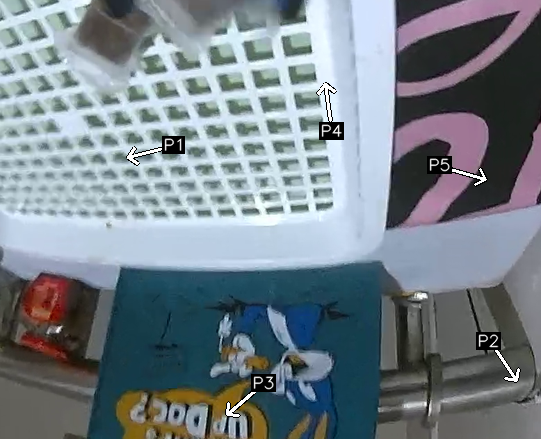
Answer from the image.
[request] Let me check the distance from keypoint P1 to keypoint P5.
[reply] Approximately 8.6 inches.
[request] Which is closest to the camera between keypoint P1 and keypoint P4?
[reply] Keypoint P4.
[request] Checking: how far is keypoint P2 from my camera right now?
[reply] Approximately 14.5 inches.
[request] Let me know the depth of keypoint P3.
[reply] Approximately 13.9 inches.
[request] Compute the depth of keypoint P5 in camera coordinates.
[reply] Approximately 9.8 inches.
